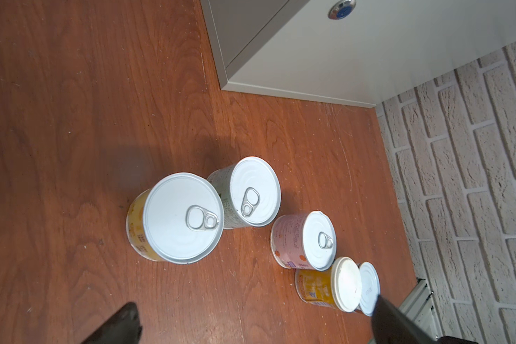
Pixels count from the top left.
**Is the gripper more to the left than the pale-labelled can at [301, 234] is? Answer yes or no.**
Yes

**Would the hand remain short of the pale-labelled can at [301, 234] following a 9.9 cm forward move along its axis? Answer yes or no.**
Yes

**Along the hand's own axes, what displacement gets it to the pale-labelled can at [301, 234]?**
6.1 cm to the right, 11.2 cm down, 18.1 cm forward

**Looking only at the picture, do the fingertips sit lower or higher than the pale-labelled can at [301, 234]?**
Lower

